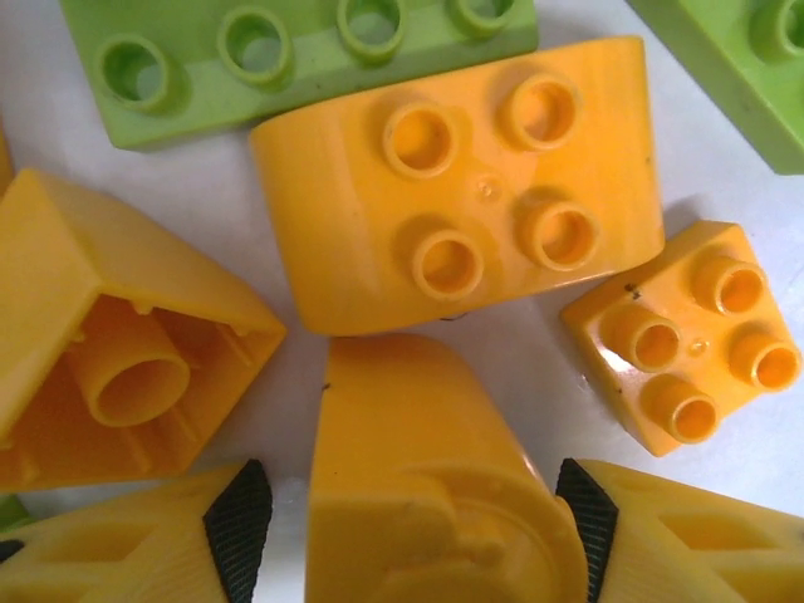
If the small square orange brick near [685, 339] were shoved straight toward the long green brick near [302, 50], which way would it slide in the camera's view, left or right?
Left
In the camera image, which one lacks the other on its right side: the tipped orange brick near [119, 364] or the small square orange brick near [685, 339]?
The small square orange brick
After releasing the curved orange brick near [459, 189], which way in the camera image should the wrist move to get to the long green brick near [302, 50], right or left?
Left
To separate the tipped orange brick near [119, 364] from the curved orange brick near [459, 189] by inserting the gripper between them, on which side of the curved orange brick near [459, 189] does it enter in the image, left or right?
Left
